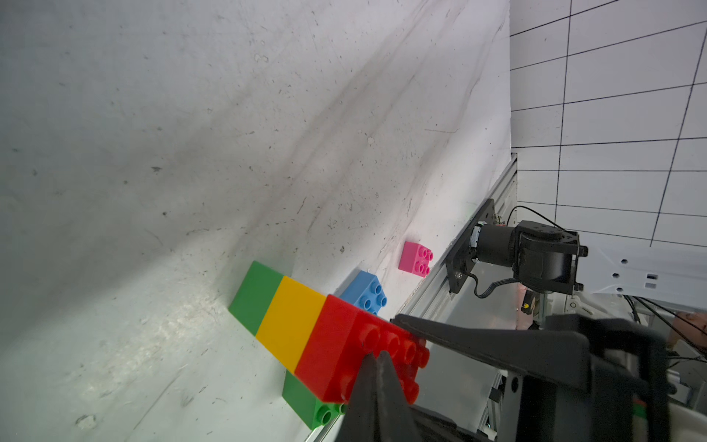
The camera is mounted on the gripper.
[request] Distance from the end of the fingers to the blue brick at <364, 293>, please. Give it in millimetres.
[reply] 122 millimetres
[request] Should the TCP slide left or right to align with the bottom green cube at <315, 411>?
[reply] left
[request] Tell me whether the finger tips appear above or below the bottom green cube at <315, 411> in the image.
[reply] above
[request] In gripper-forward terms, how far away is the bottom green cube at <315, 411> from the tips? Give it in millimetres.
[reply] 31 millimetres
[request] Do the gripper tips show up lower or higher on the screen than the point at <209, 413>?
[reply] higher
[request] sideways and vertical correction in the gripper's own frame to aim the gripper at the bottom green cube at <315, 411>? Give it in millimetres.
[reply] left: 33 millimetres; down: 91 millimetres
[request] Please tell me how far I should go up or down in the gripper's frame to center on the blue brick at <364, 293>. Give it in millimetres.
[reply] down: 62 millimetres
